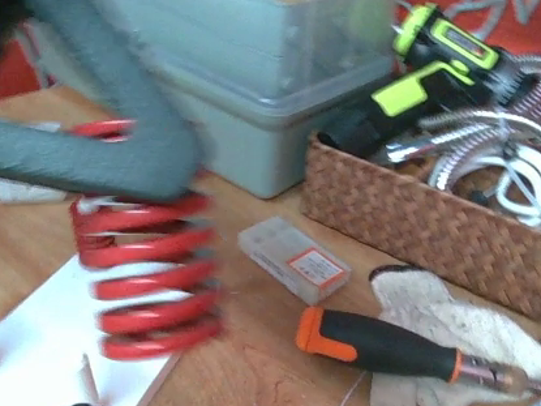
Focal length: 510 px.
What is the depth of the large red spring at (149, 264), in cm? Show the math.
True size ≈ 3.1 cm
Opposite edges: (139, 202), (165, 354)
Size in the image = √((165 − 139)² + (354 − 202)²) = 154 px
Distance = focal length × true size ÷ size in the image = 510 × 3.1 ÷ 154 = 10.3 cm
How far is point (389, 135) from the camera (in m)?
0.471
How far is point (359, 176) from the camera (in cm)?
45.1
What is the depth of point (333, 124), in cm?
46.0
